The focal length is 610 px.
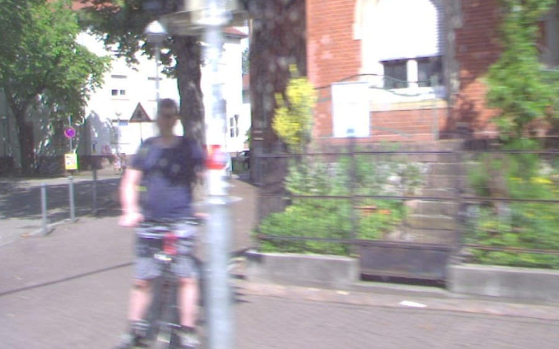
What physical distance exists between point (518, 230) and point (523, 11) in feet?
12.9

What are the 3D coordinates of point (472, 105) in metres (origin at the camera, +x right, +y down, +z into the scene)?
(3.52, -1.22, 10.84)

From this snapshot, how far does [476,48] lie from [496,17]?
615 millimetres

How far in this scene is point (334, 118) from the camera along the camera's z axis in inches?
483

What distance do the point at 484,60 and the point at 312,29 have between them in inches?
142

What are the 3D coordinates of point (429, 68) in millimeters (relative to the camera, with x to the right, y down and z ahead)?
(2910, -1971, 11575)

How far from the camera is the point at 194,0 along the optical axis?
350cm

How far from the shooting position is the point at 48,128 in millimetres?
46086

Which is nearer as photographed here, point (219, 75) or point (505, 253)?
point (505, 253)

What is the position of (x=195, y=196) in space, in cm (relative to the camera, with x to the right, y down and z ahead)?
(-63, 16, 480)

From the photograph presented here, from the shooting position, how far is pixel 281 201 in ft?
25.6

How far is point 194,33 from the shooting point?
3975 mm

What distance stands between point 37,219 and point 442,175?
9.69 metres

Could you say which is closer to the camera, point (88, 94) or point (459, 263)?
point (459, 263)

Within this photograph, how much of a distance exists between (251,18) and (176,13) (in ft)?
1.40

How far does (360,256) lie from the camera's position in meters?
5.90

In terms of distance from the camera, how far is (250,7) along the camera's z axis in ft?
11.6

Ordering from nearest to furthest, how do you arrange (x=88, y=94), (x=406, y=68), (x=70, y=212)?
1. (x=406, y=68)
2. (x=70, y=212)
3. (x=88, y=94)

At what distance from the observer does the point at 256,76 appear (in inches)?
1040

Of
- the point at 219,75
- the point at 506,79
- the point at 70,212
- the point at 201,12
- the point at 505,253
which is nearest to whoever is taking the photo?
the point at 201,12

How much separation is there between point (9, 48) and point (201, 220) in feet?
99.3

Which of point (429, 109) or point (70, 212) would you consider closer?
point (429, 109)

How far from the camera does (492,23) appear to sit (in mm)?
10573
